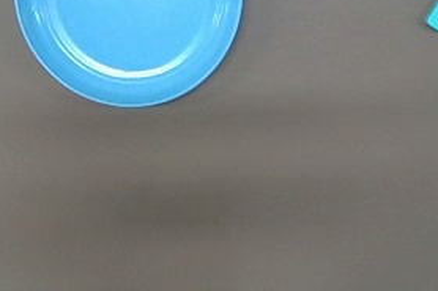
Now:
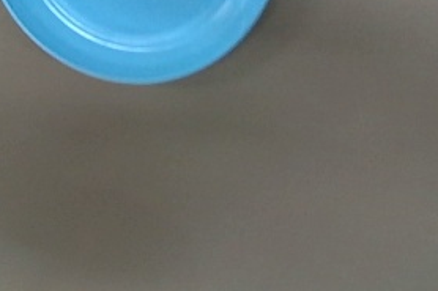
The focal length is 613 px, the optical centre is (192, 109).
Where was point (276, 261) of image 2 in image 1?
[301, 234]
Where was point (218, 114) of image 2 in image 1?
[224, 117]
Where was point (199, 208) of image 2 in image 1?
[227, 202]
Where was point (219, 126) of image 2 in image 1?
[227, 127]
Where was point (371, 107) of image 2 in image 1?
[340, 83]
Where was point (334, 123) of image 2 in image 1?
[316, 103]
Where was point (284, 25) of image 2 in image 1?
[257, 35]
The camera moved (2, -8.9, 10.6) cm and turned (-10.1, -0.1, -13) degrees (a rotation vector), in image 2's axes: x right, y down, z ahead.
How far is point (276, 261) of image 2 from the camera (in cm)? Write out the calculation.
Same point in image 1: (301, 234)
Lens distortion: small
With the camera's turn undone = (301, 234) rotated by (10.1, 0.1, 13) degrees = (281, 146)
Disparity in y = 146 − 261 = -115 px
Pixels from centre = 146 − 109 = 37 px
Depth = (focal length × move down − pixels from centre × move ahead) / disparity = (613 × (-8.9) − 37 × 10.6) / (-115) = (-5455.7 − 392.2) / (-115) = -5847.9 / (-115) = 50.9 cm
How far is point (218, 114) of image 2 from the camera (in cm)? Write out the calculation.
Same point in image 1: (224, 117)
Lens distortion: small
With the camera's turn undone = (224, 117) rotated by (10.1, 0.1, 13) degrees = (235, 16)
Disparity in y = 16 − 114 = -98 px
Pixels from centre = 16 − 109 = -93 px
Depth = (focal length × move down − pixels from centre × move ahead) / disparity = (613 × (-8.9) − (-93) × 10.6) / (-98) = (-5455.7 − (-985.8)) / (-98) = -4469.9 / (-98) = 45.6 cm
